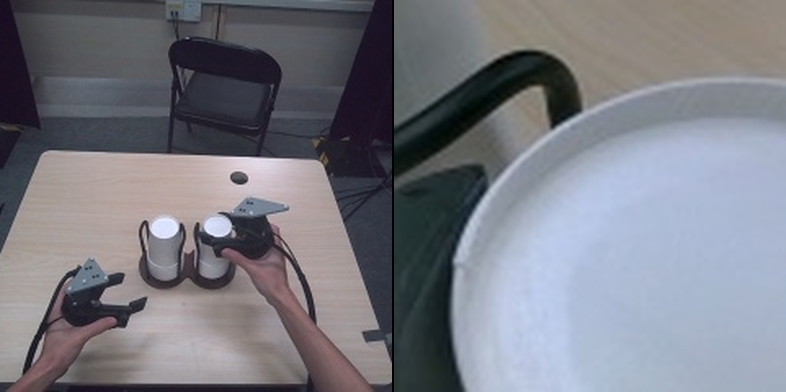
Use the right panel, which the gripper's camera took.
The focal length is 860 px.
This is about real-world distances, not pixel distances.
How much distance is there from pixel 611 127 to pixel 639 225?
13mm

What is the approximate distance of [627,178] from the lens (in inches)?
3.56

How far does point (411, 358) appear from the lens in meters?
0.075

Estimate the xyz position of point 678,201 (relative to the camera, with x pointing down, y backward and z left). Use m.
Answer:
(0.001, -0.088, -0.009)

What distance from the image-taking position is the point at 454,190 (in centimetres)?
9.5

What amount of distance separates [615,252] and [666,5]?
29.6 cm

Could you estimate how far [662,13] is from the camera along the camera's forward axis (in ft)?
1.189

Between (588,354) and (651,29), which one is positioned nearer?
(588,354)

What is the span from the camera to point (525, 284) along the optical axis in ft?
0.269

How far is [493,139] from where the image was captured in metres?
0.160

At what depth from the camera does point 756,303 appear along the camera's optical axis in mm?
78

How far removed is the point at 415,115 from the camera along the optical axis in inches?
5.02

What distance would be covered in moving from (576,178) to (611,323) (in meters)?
0.019

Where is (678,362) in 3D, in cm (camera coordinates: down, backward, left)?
(1.5, -7.5, -0.8)

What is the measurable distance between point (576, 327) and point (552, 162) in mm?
21

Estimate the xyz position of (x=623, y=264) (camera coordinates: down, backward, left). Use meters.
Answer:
(0.007, -0.083, -0.003)

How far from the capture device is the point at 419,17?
13.1 cm

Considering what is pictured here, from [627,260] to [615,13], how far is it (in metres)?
0.294
